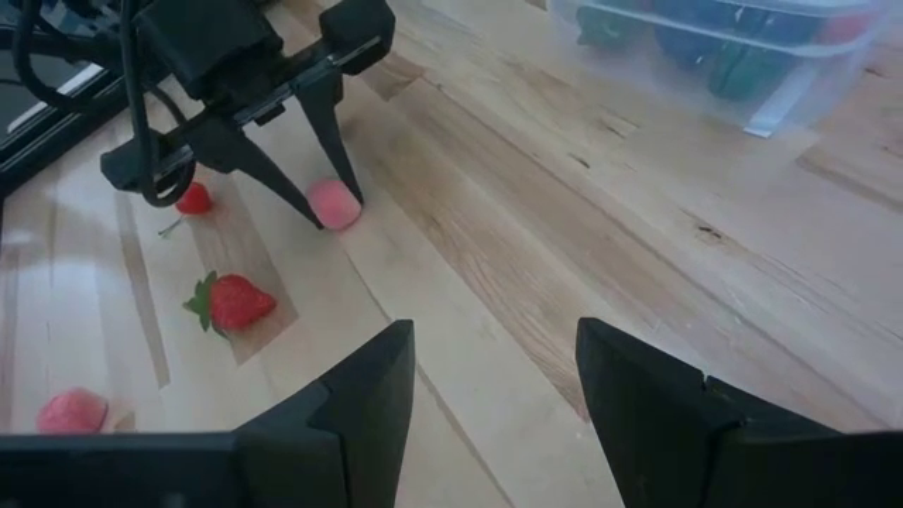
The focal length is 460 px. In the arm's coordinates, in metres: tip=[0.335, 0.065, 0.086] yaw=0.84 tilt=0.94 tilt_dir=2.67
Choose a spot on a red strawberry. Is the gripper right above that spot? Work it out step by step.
Red strawberry: pixel (195, 203)
Going straight down, the gripper lands at: (559, 421)
Offset right in the picture ≈ -0.252 m
Offset up in the picture ≈ 0.170 m
Picture right, in the arm's axes = (cos(yaw), sin(yaw)) = (cos(0.84), sin(0.84)) = (0.667, 0.745)
Picture up, in the arm's axes = (-sin(yaw), cos(yaw)) = (-0.745, 0.667)
Move = offset right · picture right + offset up · picture up = -0.252 · (0.667, 0.745) + 0.170 · (-0.745, 0.667) = (-0.295, -0.074) m
New position = tip + move = (0.335, 0.065) + (-0.295, -0.074) = (0.040, -0.009) m
Length of the move = √((-0.295)² + (-0.074)²) = 0.304 m
Lined up (within 0.02 m)? 0.304 ≥ 0.02, so no
